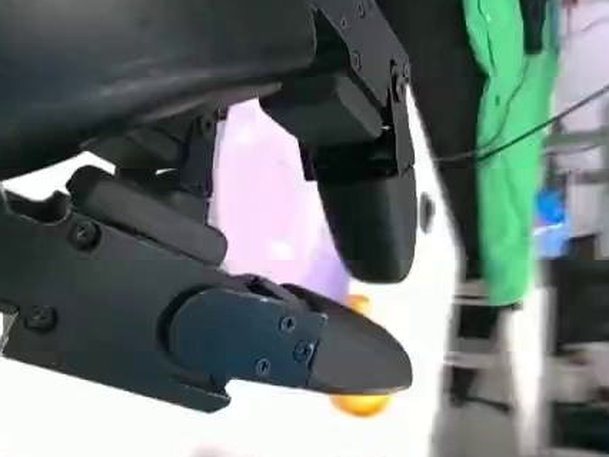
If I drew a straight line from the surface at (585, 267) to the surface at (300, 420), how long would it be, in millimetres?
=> Approx. 1691 millimetres.
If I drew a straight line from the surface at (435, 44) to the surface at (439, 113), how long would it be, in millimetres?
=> Approx. 107 millimetres.
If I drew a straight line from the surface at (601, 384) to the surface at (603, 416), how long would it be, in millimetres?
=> Approx. 272 millimetres.
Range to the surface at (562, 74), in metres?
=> Approx. 1.856 metres.
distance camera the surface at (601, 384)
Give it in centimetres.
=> Approx. 471.9 centimetres.
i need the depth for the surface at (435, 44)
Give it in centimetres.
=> Approx. 63.2 centimetres.
